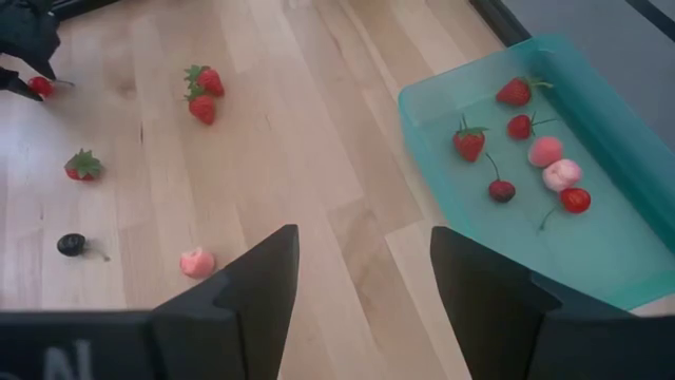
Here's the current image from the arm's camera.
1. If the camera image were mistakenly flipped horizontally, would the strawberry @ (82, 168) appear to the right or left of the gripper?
right
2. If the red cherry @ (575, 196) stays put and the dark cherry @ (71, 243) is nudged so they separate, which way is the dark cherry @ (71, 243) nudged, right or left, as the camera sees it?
left
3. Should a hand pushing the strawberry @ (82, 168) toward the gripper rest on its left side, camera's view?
yes
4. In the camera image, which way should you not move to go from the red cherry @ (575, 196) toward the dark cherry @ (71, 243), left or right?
right
